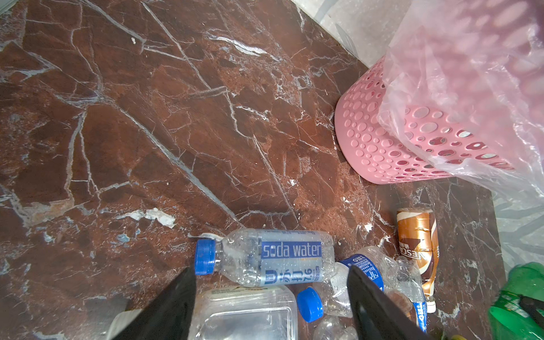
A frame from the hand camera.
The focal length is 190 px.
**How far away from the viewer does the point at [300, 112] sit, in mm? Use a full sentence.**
From the lens, the point at [300, 112] is about 345 millimeters away.

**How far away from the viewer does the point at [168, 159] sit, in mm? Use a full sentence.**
From the lens, the point at [168, 159] is about 231 millimeters away.

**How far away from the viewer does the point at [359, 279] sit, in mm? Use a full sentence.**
From the lens, the point at [359, 279] is about 81 millimeters away.

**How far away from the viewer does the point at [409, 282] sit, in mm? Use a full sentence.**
From the lens, the point at [409, 282] is about 292 millimeters away.

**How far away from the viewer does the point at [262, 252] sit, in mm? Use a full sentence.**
From the lens, the point at [262, 252] is about 200 millimeters away.

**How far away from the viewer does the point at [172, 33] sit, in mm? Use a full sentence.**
From the lens, the point at [172, 33] is about 272 millimeters away.

